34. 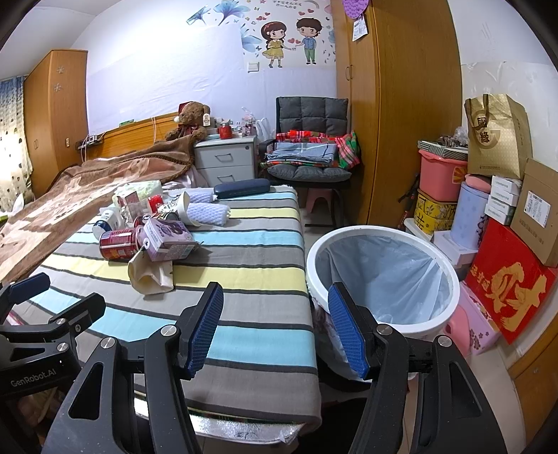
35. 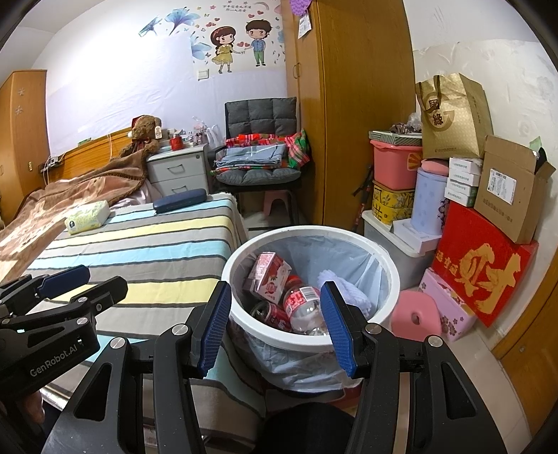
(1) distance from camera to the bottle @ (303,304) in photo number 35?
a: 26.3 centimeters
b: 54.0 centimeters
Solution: a
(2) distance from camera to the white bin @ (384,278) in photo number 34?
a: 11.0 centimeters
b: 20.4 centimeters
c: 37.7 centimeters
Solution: c
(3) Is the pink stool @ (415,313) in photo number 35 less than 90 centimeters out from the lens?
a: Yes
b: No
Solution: a
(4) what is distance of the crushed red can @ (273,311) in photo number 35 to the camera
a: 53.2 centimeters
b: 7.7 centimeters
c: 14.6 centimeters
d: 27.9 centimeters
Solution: d
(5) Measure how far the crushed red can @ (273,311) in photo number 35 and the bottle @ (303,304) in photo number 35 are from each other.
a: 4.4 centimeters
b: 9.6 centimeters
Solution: a
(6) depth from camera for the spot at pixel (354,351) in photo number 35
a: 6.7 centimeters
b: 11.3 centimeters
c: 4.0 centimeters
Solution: a
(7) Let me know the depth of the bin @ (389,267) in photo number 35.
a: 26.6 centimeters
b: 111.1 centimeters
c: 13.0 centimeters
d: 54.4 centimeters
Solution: a
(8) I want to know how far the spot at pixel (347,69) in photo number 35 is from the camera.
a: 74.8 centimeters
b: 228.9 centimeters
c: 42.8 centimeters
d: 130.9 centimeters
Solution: a
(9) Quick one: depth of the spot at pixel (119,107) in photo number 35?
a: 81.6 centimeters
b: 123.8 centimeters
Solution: b
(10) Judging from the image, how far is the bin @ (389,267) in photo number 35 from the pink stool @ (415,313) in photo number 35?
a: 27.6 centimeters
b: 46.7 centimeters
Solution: b
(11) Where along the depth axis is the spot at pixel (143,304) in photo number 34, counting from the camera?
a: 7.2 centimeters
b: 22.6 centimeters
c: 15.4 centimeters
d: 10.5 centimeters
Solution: b
